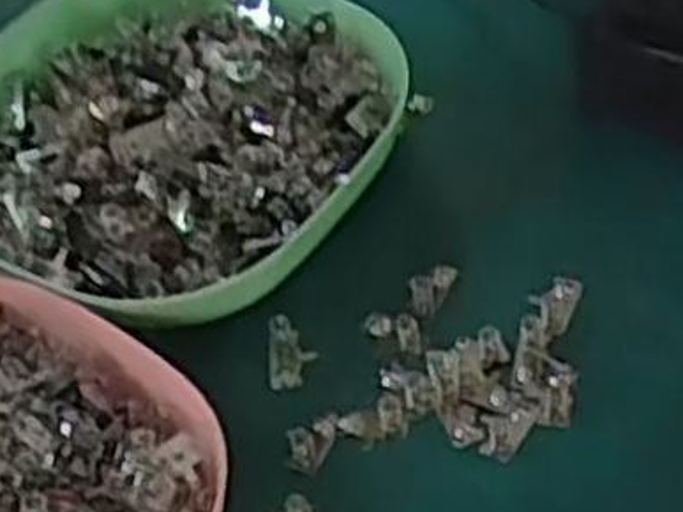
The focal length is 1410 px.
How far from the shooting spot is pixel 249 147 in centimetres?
43.7

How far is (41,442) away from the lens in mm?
366

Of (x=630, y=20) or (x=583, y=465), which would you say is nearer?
(x=583, y=465)

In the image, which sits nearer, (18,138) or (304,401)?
(304,401)

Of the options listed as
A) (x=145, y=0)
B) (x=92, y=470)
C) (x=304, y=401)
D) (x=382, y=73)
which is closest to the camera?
(x=92, y=470)

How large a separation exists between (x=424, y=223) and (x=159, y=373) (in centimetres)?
9.6

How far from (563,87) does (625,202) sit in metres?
0.046

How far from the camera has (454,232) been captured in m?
0.423

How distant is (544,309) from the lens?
1.329 ft

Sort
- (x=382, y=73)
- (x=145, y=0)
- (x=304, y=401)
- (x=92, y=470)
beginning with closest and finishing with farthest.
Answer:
(x=92, y=470) < (x=304, y=401) < (x=382, y=73) < (x=145, y=0)

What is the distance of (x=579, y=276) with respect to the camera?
0.415 metres

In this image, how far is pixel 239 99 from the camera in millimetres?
445

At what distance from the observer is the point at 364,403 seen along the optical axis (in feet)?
1.298

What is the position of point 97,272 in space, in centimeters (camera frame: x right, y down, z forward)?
(-7.1, 0.5, 42.3)

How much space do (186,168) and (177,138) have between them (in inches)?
0.42

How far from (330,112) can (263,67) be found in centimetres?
2.6

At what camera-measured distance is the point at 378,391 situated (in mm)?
396

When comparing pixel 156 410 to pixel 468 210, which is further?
pixel 468 210

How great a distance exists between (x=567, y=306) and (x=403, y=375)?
0.053 m

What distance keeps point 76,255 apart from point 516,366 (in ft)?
0.439

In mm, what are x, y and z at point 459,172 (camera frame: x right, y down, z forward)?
(37, -26, 438)

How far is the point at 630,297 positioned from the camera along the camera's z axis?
41.2cm

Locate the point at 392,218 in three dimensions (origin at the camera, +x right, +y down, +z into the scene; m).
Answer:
(0.016, -0.012, 0.435)
